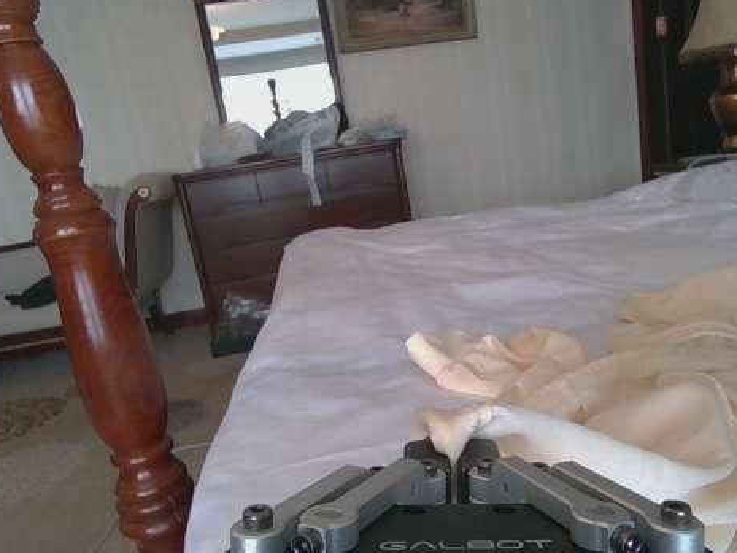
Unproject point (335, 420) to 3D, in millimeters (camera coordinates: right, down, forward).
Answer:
(-28, 128, 554)

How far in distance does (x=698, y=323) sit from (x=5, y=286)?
3.82m

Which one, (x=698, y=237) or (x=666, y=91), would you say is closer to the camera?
(x=698, y=237)

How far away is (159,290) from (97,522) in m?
2.11

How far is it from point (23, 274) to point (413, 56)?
8.295 feet

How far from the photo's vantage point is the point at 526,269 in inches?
39.30

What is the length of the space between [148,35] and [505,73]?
2.04m

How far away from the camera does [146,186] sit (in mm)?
2995

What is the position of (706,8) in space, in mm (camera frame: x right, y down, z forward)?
(1386, -1100, 2513)

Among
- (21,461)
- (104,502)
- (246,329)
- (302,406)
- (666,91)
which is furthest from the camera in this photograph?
(666,91)

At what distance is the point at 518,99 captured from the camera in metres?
3.80

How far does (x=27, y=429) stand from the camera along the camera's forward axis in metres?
2.53

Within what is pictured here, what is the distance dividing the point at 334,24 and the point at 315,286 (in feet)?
9.31

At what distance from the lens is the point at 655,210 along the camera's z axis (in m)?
1.46

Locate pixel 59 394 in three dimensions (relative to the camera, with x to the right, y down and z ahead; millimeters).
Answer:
(-1405, 543, 2923)

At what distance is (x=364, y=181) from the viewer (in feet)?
10.88

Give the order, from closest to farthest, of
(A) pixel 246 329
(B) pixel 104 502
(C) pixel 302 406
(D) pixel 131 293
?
1. (C) pixel 302 406
2. (D) pixel 131 293
3. (B) pixel 104 502
4. (A) pixel 246 329

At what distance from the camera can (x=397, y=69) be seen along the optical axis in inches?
145.95

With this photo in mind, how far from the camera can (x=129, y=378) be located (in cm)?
78.0

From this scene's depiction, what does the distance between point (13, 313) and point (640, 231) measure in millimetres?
2851

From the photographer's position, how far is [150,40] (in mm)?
3574

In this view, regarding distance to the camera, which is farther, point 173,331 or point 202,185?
point 173,331

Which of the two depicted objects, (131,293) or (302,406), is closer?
(302,406)
